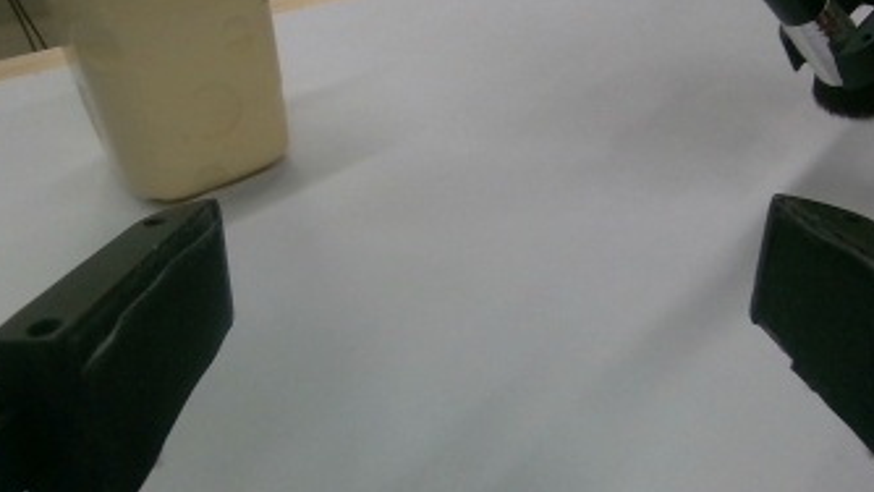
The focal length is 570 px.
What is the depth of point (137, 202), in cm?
27.7
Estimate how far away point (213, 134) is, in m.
0.263
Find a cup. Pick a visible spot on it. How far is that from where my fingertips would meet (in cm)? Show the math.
Where the fingertips would meet: at (483, 220), depth ≈ 11.4 cm
Cup: at (163, 19), depth ≈ 22.4 cm
Ahead = object depth − fingertip depth = 22.4 − 11.4 = 11.0 cm
Right of the fingertips ≈ -11.7 cm
Down from the fingertips ≈ -7.2 cm
Total distance = √(ahead² + right² + down²) = √(11.0² + (-11.7)² + (-7.2)²) = 17.6 cm
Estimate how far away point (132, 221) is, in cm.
26.5
